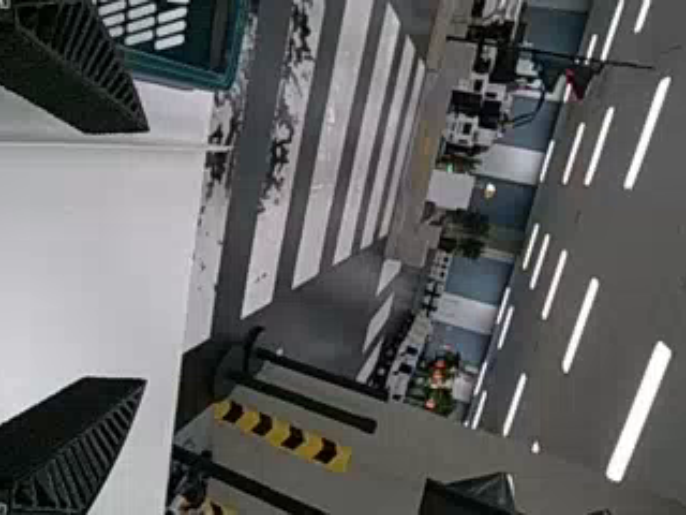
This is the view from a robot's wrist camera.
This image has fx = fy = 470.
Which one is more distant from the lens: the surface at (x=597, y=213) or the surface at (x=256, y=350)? the surface at (x=597, y=213)
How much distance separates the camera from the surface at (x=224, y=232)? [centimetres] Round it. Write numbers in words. two hundred twenty centimetres
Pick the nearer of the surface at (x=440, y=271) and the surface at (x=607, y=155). the surface at (x=607, y=155)
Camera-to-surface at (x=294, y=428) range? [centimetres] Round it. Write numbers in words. two hundred fifty centimetres
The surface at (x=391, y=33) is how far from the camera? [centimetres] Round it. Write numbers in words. four hundred three centimetres
